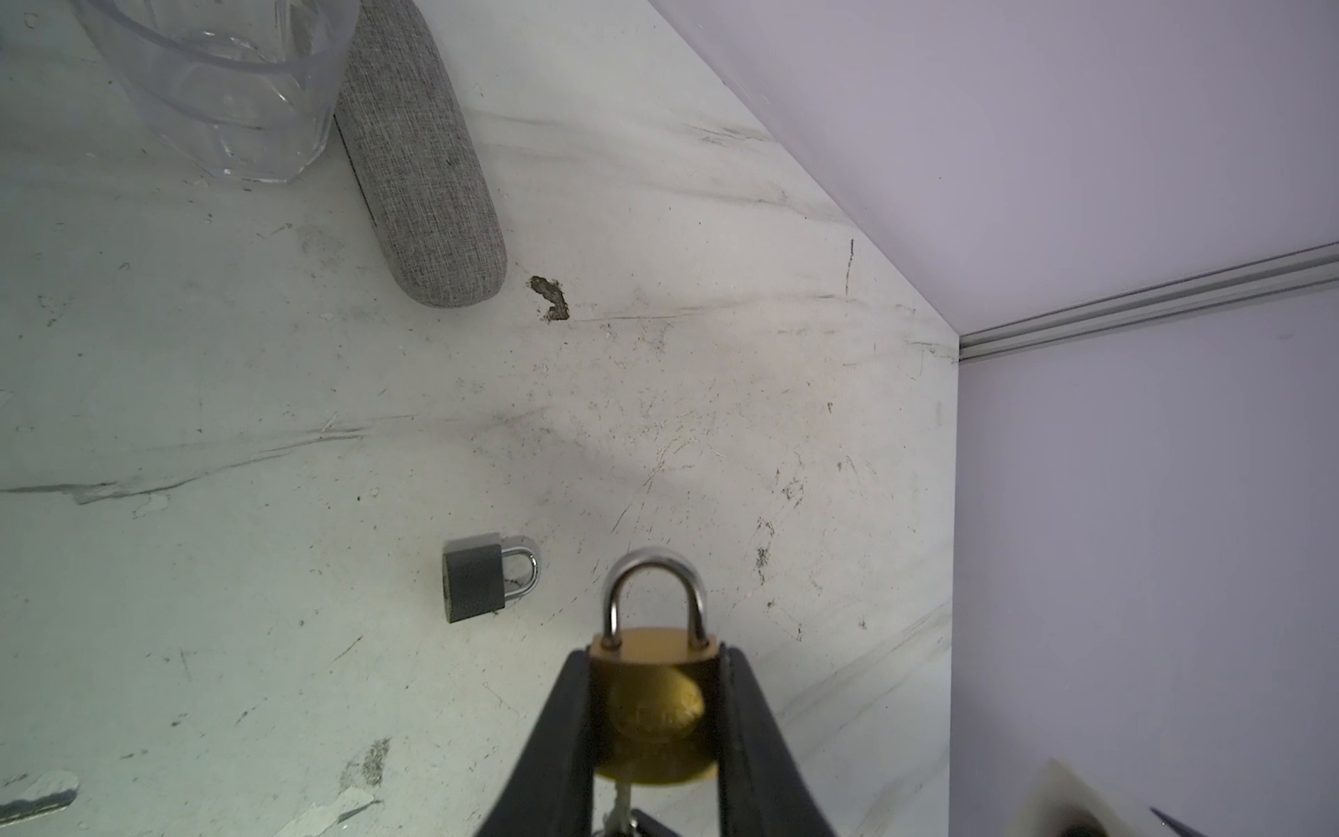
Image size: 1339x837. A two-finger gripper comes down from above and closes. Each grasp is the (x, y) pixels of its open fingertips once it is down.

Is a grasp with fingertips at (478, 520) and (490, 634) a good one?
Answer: Yes

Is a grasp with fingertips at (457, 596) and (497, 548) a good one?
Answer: No

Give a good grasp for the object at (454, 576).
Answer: [[490, 522], [496, 629]]

